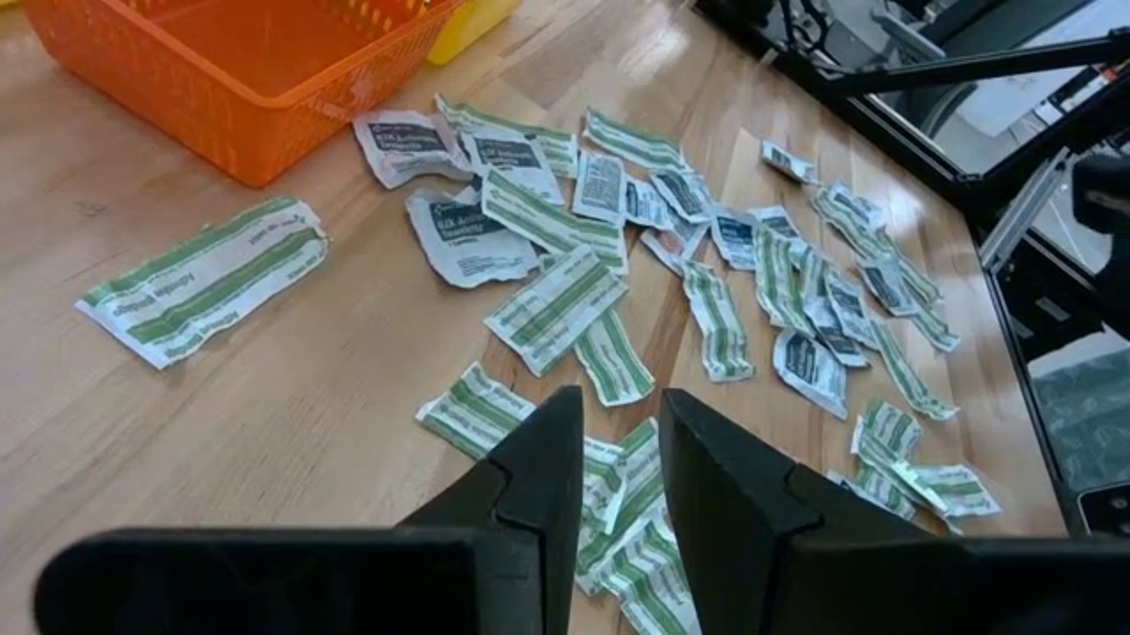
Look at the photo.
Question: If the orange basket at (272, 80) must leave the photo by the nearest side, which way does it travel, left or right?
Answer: left

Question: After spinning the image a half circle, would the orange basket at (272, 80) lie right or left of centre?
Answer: right

